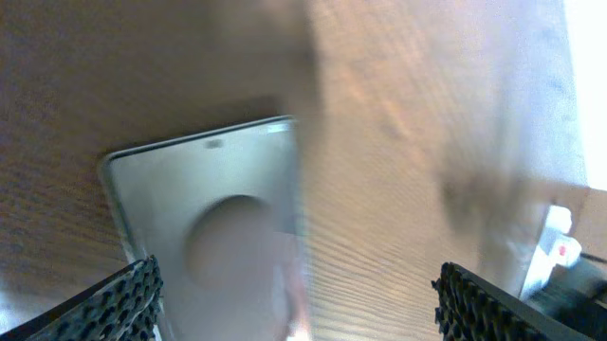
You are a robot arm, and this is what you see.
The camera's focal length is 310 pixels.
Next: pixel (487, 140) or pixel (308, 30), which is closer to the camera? pixel (308, 30)
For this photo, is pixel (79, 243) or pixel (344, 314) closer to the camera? pixel (79, 243)
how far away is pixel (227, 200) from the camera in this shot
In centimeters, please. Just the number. 13.6
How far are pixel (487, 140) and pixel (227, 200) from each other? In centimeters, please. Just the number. 31.6
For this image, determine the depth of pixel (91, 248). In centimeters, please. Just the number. 11.4
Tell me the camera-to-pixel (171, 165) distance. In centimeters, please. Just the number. 11.8
